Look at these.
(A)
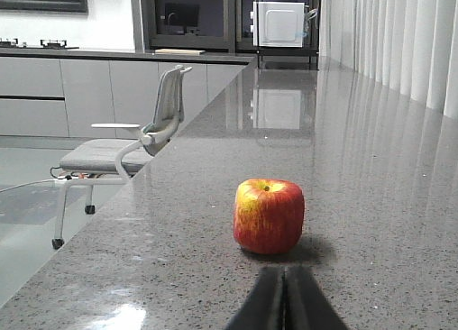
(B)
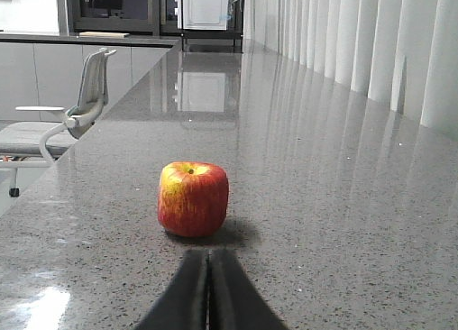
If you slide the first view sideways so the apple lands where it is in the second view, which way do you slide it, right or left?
left
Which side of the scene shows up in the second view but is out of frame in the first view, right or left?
right
